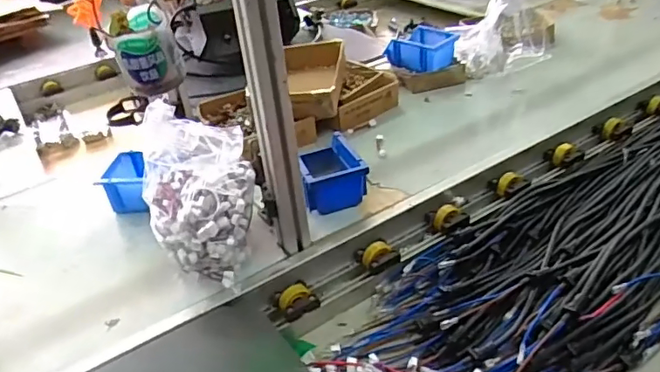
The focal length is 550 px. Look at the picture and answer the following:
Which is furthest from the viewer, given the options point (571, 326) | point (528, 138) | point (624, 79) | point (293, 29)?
point (293, 29)

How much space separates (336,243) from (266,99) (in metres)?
0.259

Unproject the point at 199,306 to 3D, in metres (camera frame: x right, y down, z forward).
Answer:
(-0.179, 0.164, 0.749)

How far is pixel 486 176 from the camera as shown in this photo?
3.205ft

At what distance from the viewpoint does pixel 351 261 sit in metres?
0.849

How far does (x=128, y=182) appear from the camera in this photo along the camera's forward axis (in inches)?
35.78

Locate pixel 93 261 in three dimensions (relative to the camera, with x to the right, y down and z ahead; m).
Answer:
(-0.370, 0.118, 0.858)

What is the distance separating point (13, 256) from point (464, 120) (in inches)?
34.21

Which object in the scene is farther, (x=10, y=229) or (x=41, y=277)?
(x=10, y=229)

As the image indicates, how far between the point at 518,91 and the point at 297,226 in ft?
2.191

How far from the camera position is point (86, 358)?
27.18 inches

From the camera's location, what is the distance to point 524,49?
1.264 m

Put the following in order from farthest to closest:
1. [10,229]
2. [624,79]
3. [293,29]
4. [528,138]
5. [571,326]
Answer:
[293,29]
[624,79]
[528,138]
[10,229]
[571,326]

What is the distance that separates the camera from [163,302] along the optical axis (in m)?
0.769

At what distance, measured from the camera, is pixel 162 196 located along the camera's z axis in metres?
0.779

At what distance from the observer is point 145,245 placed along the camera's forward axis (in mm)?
887

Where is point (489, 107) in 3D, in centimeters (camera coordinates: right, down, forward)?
(34.5, -16.9, 118.4)

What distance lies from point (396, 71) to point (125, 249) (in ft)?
2.337

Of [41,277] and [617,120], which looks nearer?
[41,277]

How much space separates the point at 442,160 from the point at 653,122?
18.25 inches

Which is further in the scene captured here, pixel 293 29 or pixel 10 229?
pixel 293 29

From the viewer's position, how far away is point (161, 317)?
739 millimetres

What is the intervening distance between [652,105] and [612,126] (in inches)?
5.39
